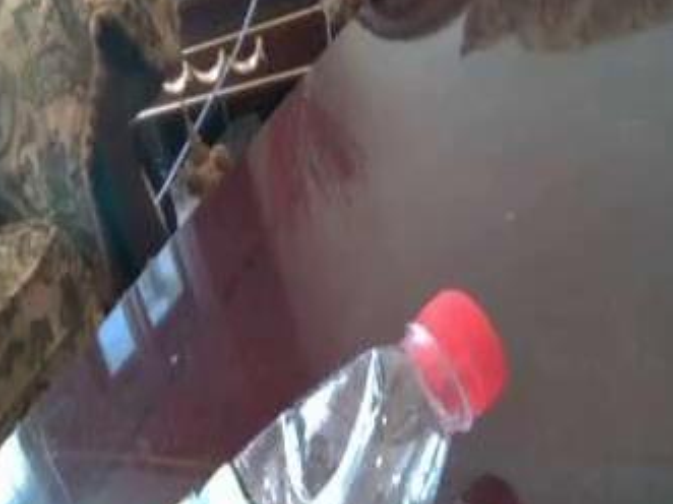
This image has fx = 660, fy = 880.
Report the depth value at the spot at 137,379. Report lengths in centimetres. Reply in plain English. The distance between the lens and the spot at 137,379 is 36.6 cm.
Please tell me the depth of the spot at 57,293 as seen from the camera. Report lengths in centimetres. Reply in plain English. The range from the camera to the spot at 57,293 is 82.5 cm.
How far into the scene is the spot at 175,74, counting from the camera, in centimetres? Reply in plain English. Along the camera's viewing axis, the spot at 175,74 is 111.6 cm out.
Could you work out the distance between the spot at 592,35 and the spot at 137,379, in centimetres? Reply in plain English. The distance of the spot at 592,35 from the spot at 137,379 is about 38.0 cm.
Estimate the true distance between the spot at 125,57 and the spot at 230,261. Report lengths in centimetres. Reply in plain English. From the spot at 125,57 to the spot at 230,261 it is 61.9 cm.
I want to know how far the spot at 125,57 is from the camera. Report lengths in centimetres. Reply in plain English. The range from the camera to the spot at 125,57 is 96.4 cm.
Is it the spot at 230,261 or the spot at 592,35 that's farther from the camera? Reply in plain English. Of the spot at 230,261 and the spot at 592,35, the more remote from the camera is the spot at 592,35.
